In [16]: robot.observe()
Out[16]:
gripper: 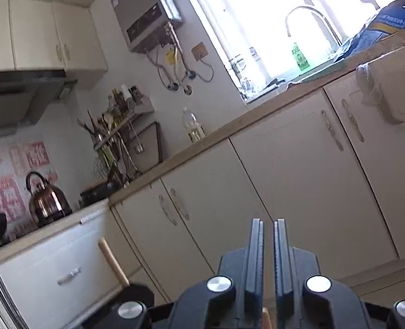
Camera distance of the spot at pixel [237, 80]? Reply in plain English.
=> Approximately 152 centimeters.
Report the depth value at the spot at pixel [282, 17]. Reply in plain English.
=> 138 centimeters, roughly.
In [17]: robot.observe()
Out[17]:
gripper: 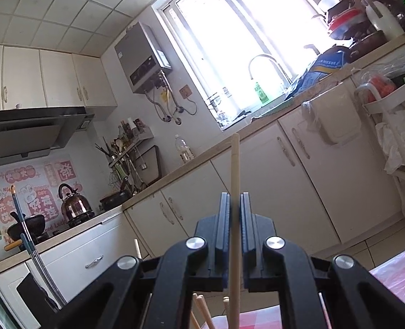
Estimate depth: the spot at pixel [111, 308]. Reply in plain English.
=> 5 centimeters.
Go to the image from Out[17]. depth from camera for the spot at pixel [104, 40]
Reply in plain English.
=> Maybe 177 centimeters.
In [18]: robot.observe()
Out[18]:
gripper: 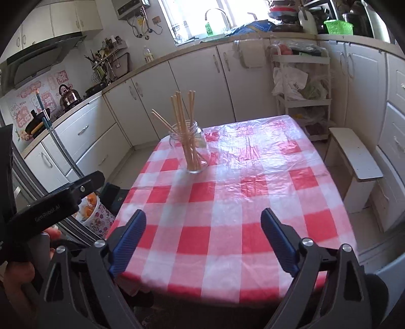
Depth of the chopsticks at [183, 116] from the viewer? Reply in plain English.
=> The depth is 34 centimeters.
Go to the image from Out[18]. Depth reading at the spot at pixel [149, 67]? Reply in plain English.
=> Depth: 95 centimeters.
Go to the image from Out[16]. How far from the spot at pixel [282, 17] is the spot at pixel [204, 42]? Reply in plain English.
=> Approximately 47 centimeters.
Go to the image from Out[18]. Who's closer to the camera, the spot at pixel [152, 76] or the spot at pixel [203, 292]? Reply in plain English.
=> The spot at pixel [203, 292], I think.
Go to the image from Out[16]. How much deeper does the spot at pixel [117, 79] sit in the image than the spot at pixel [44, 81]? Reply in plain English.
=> 52 centimeters behind.
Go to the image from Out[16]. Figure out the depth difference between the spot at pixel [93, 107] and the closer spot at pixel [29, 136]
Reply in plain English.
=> 31 centimeters farther.
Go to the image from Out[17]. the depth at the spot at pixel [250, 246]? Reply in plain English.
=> I'd estimate 8 centimeters.
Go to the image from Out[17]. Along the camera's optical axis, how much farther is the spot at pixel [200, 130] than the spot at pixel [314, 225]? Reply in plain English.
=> It's 73 centimeters farther away.
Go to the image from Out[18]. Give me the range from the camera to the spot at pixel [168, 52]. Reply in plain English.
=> Maybe 125 centimeters.
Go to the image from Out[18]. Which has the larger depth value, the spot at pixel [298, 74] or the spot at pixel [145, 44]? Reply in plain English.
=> The spot at pixel [145, 44], I'd say.
